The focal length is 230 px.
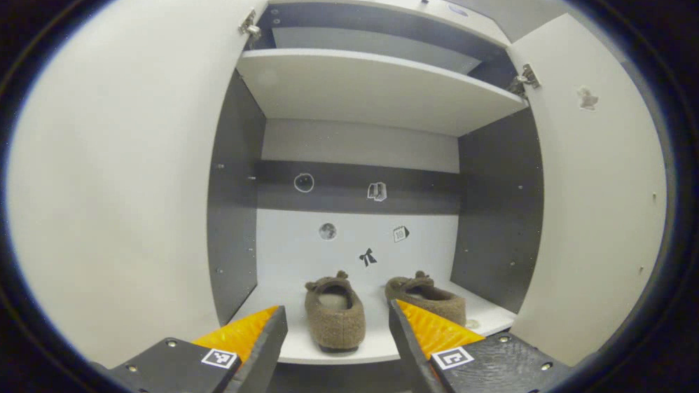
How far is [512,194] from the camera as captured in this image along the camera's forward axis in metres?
0.373

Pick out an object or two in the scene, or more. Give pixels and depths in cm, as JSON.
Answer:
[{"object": "dark side wall", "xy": [232, 219], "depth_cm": 33.7}]

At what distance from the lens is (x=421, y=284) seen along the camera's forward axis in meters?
0.370

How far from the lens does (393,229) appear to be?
1.774 ft

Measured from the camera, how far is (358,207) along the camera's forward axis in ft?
1.717

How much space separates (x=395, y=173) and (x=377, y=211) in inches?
4.54

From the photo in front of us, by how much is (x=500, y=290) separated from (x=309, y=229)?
18.48 inches

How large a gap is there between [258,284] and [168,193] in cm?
41.1

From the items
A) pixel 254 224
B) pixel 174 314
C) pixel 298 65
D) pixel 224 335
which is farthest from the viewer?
pixel 254 224

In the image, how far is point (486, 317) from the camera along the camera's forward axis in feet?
1.062

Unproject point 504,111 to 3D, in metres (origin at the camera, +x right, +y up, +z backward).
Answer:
(0.330, 0.198, -0.355)

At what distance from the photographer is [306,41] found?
1.267 ft

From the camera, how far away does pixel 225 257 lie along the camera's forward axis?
30.0 cm

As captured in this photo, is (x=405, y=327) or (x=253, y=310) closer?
(x=405, y=327)

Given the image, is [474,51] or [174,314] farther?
[474,51]

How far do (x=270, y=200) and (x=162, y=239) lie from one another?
346mm

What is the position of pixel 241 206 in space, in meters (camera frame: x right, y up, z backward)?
(-0.198, -0.021, -0.376)

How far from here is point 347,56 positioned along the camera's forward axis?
0.267 m
